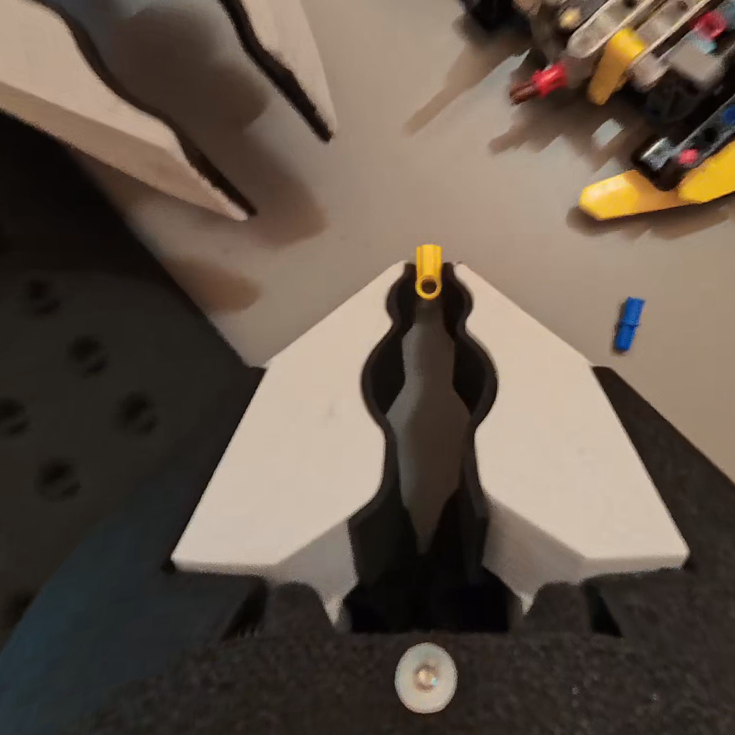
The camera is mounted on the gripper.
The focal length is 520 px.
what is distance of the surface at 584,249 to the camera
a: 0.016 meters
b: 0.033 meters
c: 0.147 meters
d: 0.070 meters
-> c
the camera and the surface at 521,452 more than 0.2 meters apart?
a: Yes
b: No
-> b
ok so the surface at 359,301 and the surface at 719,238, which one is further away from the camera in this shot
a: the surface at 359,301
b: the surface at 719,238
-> b
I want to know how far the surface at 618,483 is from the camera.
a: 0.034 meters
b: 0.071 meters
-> b
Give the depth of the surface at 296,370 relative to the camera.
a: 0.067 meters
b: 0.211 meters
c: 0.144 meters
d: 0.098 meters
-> d
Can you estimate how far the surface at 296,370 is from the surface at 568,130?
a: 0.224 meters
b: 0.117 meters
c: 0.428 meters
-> b
